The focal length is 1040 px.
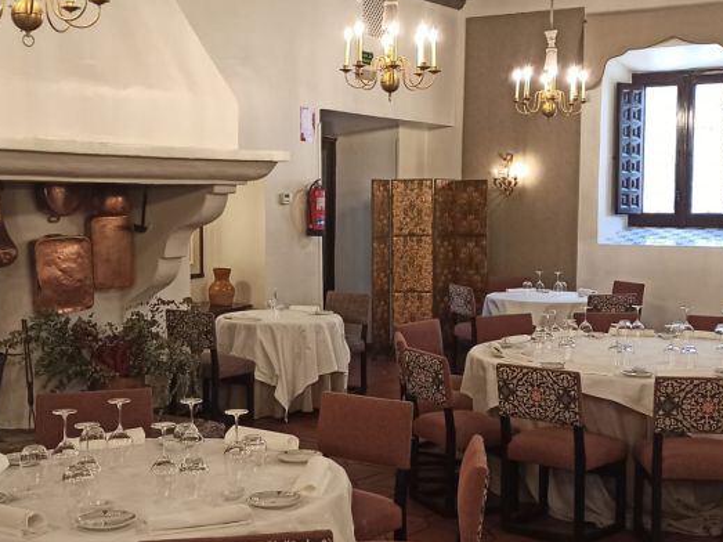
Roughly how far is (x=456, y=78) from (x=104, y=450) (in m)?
9.03

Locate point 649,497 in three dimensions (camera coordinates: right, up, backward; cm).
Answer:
(159, -124, -579)

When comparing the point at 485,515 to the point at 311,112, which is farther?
the point at 311,112

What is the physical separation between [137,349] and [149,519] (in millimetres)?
4013

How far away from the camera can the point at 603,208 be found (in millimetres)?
11723

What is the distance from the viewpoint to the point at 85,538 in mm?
3024

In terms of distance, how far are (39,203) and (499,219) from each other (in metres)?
6.51

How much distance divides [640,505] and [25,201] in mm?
4277

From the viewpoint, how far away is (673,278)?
1121cm

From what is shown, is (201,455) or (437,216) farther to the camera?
(437,216)

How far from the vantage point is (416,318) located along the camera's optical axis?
35.9 feet

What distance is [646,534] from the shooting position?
18.0 ft

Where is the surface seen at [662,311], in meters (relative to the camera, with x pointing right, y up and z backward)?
(3.27, -0.44, -11.33)

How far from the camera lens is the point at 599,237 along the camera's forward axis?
11.7m

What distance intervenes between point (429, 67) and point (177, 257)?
256 cm

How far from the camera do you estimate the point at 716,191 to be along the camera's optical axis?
11665 millimetres

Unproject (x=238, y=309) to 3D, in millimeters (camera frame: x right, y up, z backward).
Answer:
(-1084, -333, -9220)

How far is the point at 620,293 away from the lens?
384 inches

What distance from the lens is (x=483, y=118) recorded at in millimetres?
12159

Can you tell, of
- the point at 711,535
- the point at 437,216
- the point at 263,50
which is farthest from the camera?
the point at 437,216

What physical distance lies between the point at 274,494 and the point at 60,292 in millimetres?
4008

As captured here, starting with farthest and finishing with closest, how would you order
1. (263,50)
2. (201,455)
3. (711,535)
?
(263,50)
(711,535)
(201,455)

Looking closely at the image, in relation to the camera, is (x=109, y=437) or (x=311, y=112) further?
(x=311, y=112)
